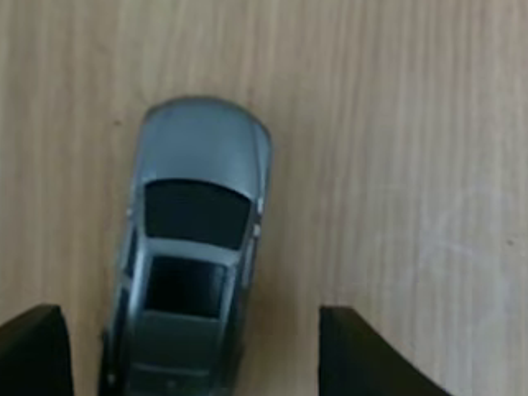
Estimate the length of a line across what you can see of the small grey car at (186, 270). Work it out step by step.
True span ≈ 2.5 cm
Endpoints: (119, 260), (251, 281)
Span in the image = √((251 − 119)² + (281 − 260)²) = 134 px
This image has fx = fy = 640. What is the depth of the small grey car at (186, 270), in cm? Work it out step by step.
Distance from the camera = focal length × true span / span in the image = 640 × 2.5 / 134 = 11.9 cm
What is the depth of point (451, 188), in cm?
14.3
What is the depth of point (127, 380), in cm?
11.6
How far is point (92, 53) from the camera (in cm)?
13.6
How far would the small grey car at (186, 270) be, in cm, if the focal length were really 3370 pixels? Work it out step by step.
Distance from the camera = focal length × true span / span in the image = 3370 × 2.5 / 134 = 62.9 cm
